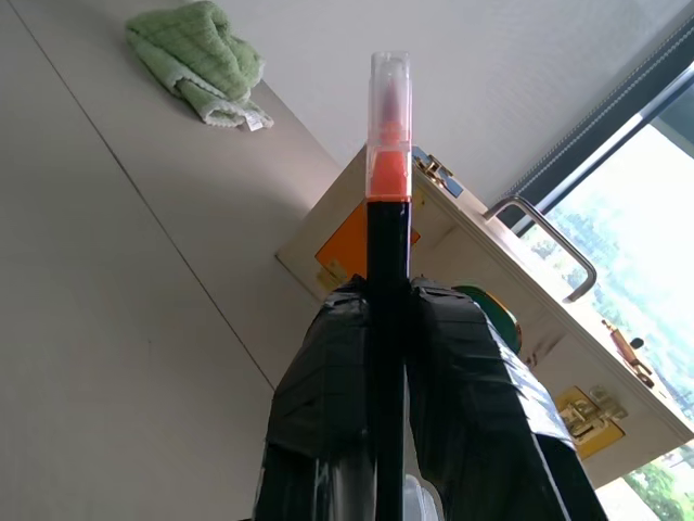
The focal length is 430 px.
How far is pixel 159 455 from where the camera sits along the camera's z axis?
0.550ft

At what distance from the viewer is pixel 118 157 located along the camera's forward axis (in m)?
0.293

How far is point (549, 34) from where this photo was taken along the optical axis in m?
0.876

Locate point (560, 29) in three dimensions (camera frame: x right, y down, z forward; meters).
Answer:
(0.453, -0.478, 0.879)

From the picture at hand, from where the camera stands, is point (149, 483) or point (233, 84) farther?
point (233, 84)

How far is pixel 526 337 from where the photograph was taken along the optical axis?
0.932ft

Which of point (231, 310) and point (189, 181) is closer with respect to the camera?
point (231, 310)

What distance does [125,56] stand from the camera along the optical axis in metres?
0.425

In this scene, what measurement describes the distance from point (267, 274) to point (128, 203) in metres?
0.101

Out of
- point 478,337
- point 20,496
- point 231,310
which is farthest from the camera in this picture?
point 231,310

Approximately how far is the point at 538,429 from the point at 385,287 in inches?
1.64

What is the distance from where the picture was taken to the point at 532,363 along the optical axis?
0.288 metres

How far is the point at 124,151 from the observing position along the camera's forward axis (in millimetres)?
303

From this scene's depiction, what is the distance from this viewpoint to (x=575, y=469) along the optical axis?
0.056m

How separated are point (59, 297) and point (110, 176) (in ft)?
0.370

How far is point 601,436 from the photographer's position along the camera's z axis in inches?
11.51

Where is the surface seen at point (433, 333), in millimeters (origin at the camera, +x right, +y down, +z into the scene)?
(16, 12, 73)

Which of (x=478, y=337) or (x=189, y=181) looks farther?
(x=189, y=181)

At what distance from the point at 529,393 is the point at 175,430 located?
162mm

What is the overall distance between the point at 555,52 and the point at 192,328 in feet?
3.284

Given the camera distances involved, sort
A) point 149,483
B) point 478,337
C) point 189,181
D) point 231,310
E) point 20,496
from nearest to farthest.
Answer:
point 478,337, point 20,496, point 149,483, point 231,310, point 189,181

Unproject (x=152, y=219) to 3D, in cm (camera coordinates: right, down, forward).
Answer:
(-11.9, -2.6, 26.8)

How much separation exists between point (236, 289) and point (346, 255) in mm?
84
